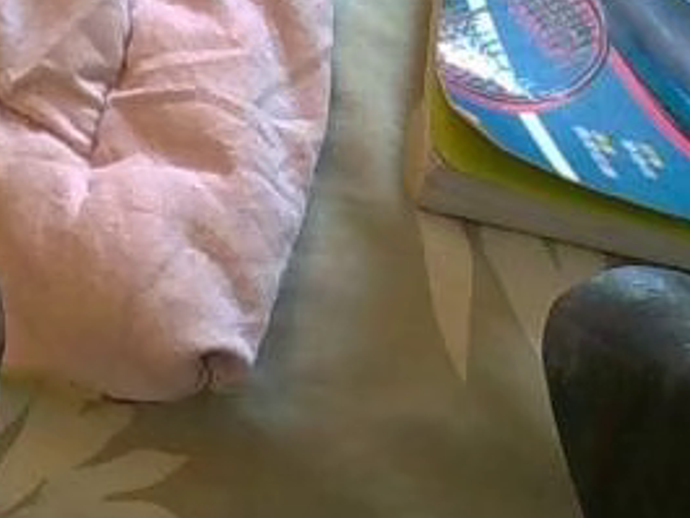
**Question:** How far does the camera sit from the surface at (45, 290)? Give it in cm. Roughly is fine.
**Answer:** The depth is 20 cm.

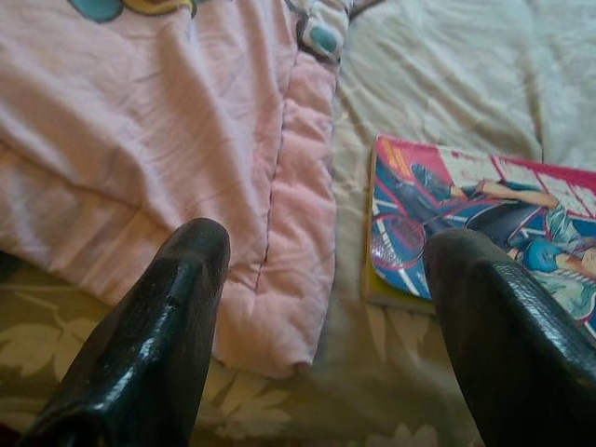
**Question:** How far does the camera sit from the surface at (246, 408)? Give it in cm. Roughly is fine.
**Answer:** The depth is 24 cm.

